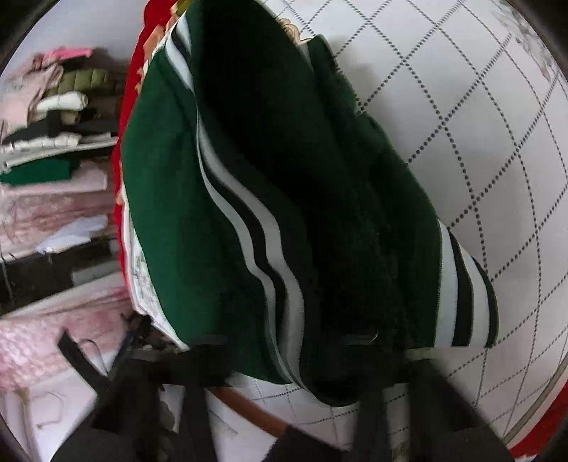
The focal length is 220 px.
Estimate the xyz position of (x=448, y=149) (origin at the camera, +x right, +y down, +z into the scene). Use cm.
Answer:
(11.3, -6.4, 10.9)

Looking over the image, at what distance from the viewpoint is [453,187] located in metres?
0.113

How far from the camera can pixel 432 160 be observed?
0.118 metres

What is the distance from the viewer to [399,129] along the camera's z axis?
127 millimetres

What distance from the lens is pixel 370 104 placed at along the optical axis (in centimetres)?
13.5

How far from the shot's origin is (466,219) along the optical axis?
0.365 ft

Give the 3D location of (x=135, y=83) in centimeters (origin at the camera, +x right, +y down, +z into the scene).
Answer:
(-41.5, -44.0, 37.6)

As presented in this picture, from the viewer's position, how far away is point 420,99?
110mm

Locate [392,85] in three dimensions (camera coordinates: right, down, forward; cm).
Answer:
(8.2, -11.9, 11.9)

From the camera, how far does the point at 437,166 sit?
0.385 ft

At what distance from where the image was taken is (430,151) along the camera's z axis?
4.66 inches

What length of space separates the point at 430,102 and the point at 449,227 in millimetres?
93

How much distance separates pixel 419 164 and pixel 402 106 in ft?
0.152

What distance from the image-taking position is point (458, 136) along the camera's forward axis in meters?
0.102
